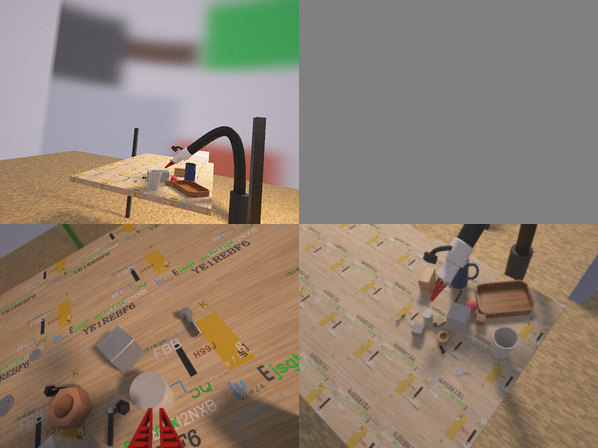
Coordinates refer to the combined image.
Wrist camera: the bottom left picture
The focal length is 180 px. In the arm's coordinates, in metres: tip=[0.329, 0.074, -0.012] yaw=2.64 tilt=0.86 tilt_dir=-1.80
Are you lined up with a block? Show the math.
Block: at (121, 349)
Going straight down, the gripper lands at: (176, 425)
Error right in the image ≈ -0.046 m
Error up in the image ≈ 0.069 m
Image right, in the arm's axes = (cos(yaw), sin(yaw)) = (cos(2.64), sin(2.64)) = (-0.877, 0.481)
Image up, in the arm's axes = (-sin(yaw), cos(yaw)) = (-0.481, -0.877)
Move = error right × image right + error up × image up = -0.046 × (-0.877, 0.481) + 0.069 × (-0.481, -0.877) = (0.007, -0.083) m
New position = tip + move = (0.329, 0.074) + (0.007, -0.083) = (0.336, -0.009) m
Length of the move = √(0.007² + (-0.083)²) = 0.083 m
Lined up (within 0.02 m)? 0.083 ≥ 0.02, so no
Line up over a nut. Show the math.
Nut: at (119, 406)
Going straight down, the gripper lands at: (176, 425)
Error right in the image ≈ -0.058 m
Error up in the image ≈ 0.020 m
Image right, in the arm's axes = (cos(yaw), sin(yaw)) = (cos(2.64), sin(2.64)) = (-0.877, 0.481)
Image up, in the arm's axes = (-sin(yaw), cos(yaw)) = (-0.481, -0.877)
Move = error right × image right + error up × image up = -0.058 × (-0.877, 0.481) + 0.020 × (-0.481, -0.877) = (0.041, -0.045) m
New position = tip + move = (0.329, 0.074) + (0.041, -0.045) = (0.370, 0.029) m
Length of the move = √(0.041² + (-0.045)²) = 0.061 m
Lined up to begin with (within 0.02 m)? 0.061 ≥ 0.02, so no
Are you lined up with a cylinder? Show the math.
Cylinder: at (151, 393)
Going straight down, the gripper lands at: (176, 425)
Error right in the image ≈ -0.015 m
Error up in the image ≈ 0.023 m
Image right, in the arm's axes = (cos(yaw), sin(yaw)) = (cos(2.64), sin(2.64)) = (-0.877, 0.481)
Image up, in the arm's axes = (-sin(yaw), cos(yaw)) = (-0.481, -0.877)
Move = error right × image right + error up × image up = -0.015 × (-0.877, 0.481) + 0.023 × (-0.481, -0.877) = (0.002, -0.027) m
New position = tip + move = (0.329, 0.074) + (0.002, -0.027) = (0.331, 0.047) m
Length of the move = √(0.002² + (-0.027)²) = 0.027 m
Lined up (within 0.02 m)? 0.027 ≥ 0.02, so no
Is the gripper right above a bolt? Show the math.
Bolt: at (110, 426)
Going straight down, the gripper lands at: (176, 425)
Error right in the image ≈ -0.063 m
Error up in the image ≈ 0.001 m
Image right, in the arm's axes = (cos(yaw), sin(yaw)) = (cos(2.64), sin(2.64)) = (-0.877, 0.481)
Image up, in the arm's axes = (-sin(yaw), cos(yaw)) = (-0.481, -0.877)
Move = error right × image right + error up × image up = -0.063 × (-0.877, 0.481) + 0.001 × (-0.481, -0.877) = (0.055, -0.031) m
New position = tip + move = (0.329, 0.074) + (0.055, -0.031) = (0.384, 0.043) m
Length of the move = √(0.055² + (-0.031)²) = 0.063 m
Lined up (within 0.02 m)? 0.063 ≥ 0.02, so no
